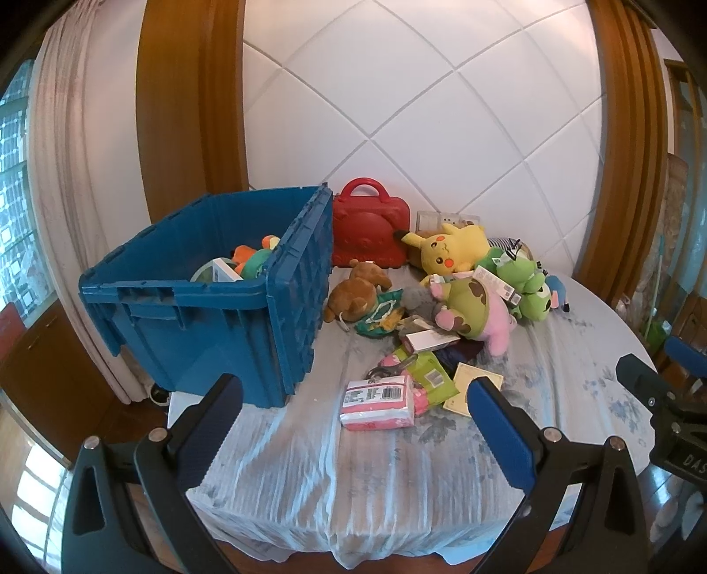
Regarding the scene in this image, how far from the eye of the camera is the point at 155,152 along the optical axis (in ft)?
2.199

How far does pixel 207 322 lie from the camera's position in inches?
12.73

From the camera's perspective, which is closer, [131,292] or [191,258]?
[131,292]

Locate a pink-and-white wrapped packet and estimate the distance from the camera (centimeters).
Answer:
(379, 402), 40.6 centimeters

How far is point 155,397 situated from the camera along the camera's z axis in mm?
1136

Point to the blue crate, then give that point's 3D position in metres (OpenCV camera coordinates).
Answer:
[212,305], at (-0.168, 0.010, 0.294)

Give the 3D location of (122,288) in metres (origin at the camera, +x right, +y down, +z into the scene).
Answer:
(-0.340, -0.012, 0.292)

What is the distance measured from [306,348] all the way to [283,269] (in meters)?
0.167

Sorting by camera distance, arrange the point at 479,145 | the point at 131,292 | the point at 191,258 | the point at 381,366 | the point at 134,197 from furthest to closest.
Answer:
the point at 134,197
the point at 479,145
the point at 191,258
the point at 381,366
the point at 131,292

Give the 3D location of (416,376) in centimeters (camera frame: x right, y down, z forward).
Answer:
(12.1, 15.1, 49.6)

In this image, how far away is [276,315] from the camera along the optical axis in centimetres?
30.3

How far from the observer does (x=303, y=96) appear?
2.384ft

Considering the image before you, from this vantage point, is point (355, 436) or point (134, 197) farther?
point (134, 197)

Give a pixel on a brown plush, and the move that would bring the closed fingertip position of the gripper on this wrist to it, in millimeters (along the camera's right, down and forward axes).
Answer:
(355, 298), offset (4, -32, 493)

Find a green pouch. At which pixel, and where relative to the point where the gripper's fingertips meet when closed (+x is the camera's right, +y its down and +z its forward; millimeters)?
(431, 377), offset (146, 116, 351)

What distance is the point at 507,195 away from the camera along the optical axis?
88.0 cm

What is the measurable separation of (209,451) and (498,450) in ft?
0.327

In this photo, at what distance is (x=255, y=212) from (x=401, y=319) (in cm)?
55.7

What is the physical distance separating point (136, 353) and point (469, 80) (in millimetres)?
1223

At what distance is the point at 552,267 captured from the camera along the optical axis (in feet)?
3.362

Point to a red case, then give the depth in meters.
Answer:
(369, 231), 0.834 meters

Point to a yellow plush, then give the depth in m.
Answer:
(450,247), 0.733 m

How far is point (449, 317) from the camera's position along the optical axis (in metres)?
0.520
